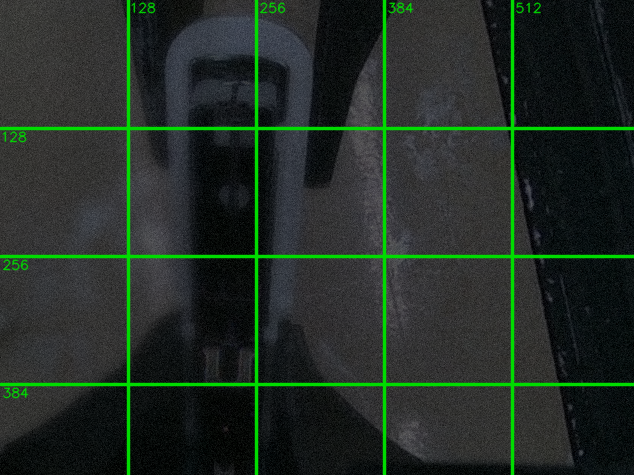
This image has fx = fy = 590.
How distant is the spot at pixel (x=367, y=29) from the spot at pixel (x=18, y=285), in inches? 10.4 inches
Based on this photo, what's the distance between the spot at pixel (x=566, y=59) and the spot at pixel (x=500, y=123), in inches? 2.1 inches
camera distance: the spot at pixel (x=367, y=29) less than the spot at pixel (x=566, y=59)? yes
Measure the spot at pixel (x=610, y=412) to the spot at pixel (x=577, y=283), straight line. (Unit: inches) 2.7 inches
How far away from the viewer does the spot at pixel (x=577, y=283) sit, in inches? 13.0 inches
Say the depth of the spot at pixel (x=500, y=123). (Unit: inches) 13.6 inches
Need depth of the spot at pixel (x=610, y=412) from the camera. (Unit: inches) 12.6 inches
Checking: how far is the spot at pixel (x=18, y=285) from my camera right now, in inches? 12.0 inches
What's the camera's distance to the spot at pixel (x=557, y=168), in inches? 13.4 inches
